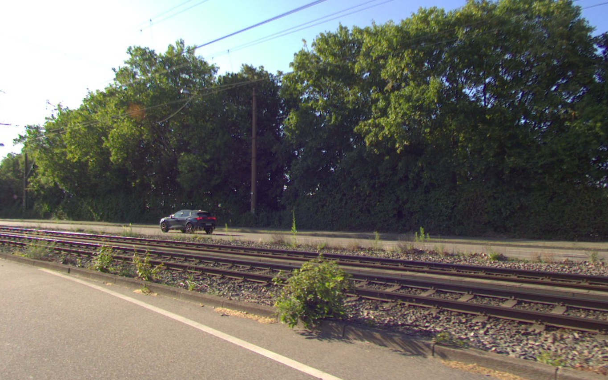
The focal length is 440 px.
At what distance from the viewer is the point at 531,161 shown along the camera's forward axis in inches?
955

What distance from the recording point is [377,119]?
28650 mm

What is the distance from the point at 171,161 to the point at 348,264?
114 feet

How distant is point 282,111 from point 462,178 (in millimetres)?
19667

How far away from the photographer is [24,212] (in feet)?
221

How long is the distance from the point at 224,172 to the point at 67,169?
29.8 metres

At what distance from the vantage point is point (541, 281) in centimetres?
961

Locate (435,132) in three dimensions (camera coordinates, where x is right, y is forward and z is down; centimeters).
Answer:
(903, 3089, -386)

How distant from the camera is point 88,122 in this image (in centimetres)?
4998

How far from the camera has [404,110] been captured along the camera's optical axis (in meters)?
26.8

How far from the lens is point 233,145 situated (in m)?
40.3

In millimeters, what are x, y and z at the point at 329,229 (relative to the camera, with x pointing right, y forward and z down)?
(1867, 32394, 2809)

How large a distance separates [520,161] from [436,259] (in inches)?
582

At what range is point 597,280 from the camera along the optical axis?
9.16m

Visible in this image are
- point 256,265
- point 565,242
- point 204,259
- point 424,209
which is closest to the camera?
point 256,265

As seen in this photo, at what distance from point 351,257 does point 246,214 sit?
26.9 metres

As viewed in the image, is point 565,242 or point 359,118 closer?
point 565,242

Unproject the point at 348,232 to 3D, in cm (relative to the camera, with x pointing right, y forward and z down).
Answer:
(312, 3139, 291)

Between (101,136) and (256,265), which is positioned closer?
(256,265)

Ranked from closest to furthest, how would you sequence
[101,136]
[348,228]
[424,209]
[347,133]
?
[424,209] < [348,228] < [347,133] < [101,136]

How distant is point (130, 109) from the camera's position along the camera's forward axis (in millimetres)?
41064

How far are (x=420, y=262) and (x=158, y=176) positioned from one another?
36.8 meters

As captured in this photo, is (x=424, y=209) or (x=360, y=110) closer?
(x=424, y=209)
